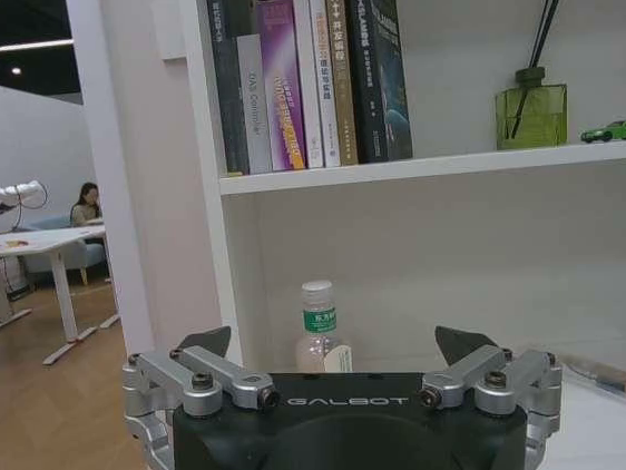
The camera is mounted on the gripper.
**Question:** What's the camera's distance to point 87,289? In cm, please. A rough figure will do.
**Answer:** 452 cm from the camera.

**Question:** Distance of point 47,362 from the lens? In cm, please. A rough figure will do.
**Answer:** That's 272 cm.

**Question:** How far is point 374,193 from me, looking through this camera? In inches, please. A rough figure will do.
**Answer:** About 28 in from the camera.

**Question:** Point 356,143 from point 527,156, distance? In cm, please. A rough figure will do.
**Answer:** 19 cm

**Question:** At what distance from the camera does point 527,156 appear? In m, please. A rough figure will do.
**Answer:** 0.46 m.

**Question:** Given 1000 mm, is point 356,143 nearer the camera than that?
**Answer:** yes

